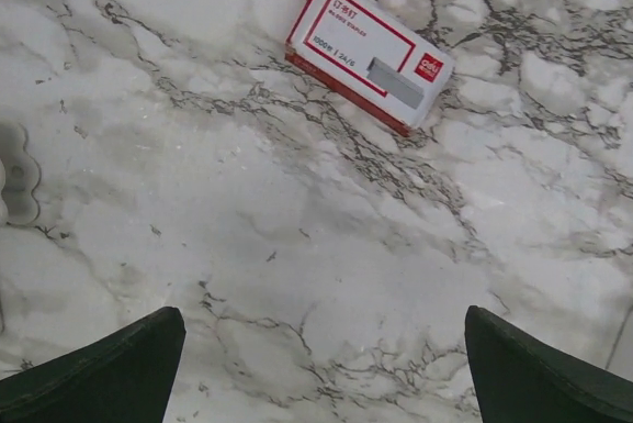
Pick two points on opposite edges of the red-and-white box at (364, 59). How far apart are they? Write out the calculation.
True span ≈ 3.8 cm
Opposite edges: (342, 93), (392, 18)
Apparent span = √((392 - 342)² + (93 - 18)²) = 90 px
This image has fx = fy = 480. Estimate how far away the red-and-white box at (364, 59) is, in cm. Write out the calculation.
Depth = focal length · true span / apparent span = 480 · 3.8 / 90 = 20.3 cm
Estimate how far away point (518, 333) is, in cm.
11.9
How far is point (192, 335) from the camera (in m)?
0.233
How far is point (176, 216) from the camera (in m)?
0.223
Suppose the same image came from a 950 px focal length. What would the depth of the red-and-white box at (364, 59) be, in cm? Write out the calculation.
Depth = focal length · true span / apparent span = 950 · 3.8 / 90 = 40.1 cm
